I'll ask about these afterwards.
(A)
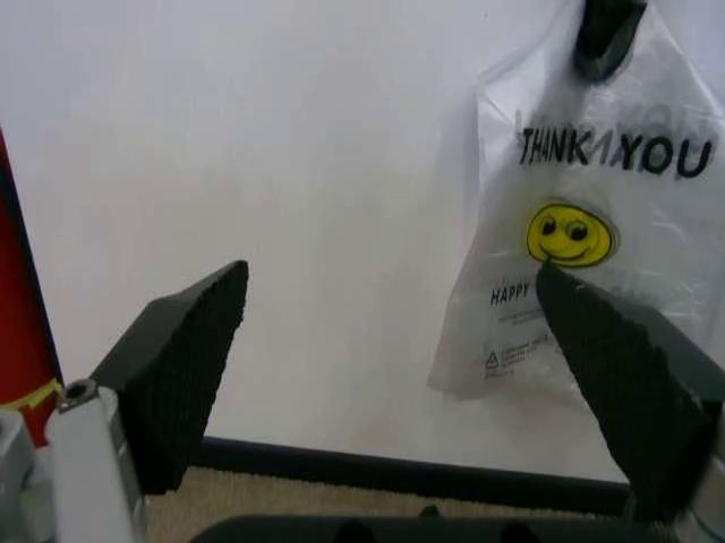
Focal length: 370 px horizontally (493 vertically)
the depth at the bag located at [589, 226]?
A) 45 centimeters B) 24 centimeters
A) 45 centimeters
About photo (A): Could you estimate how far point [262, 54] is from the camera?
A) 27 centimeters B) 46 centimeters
B) 46 centimeters
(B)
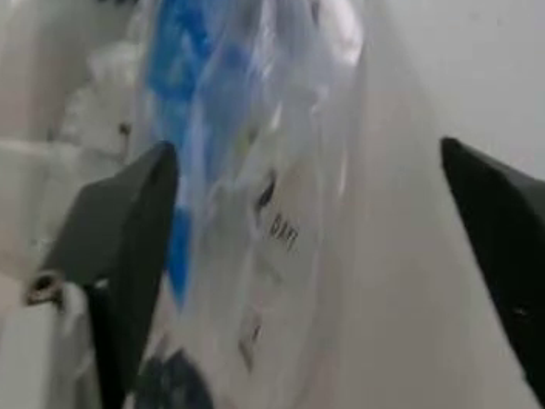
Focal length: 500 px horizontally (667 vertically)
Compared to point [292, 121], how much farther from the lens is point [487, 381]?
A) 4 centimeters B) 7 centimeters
B) 7 centimeters
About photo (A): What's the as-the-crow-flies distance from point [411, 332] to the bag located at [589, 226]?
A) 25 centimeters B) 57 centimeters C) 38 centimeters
A) 25 centimeters
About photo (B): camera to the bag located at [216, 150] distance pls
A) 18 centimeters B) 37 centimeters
B) 37 centimeters
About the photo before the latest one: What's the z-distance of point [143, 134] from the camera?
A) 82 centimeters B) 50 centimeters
B) 50 centimeters
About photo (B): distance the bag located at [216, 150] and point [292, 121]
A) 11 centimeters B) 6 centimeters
B) 6 centimeters
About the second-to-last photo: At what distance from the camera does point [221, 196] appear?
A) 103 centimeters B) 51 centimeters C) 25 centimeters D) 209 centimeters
B) 51 centimeters
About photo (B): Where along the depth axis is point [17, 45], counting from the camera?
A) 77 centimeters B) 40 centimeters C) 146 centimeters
B) 40 centimeters
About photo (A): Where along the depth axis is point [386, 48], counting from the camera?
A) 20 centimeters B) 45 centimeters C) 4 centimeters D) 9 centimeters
B) 45 centimeters
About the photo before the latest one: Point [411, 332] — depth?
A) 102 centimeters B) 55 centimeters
B) 55 centimeters
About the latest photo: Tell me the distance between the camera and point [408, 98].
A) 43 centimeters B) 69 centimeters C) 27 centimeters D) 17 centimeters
A) 43 centimeters
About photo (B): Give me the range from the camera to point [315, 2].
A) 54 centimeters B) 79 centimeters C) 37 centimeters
C) 37 centimeters
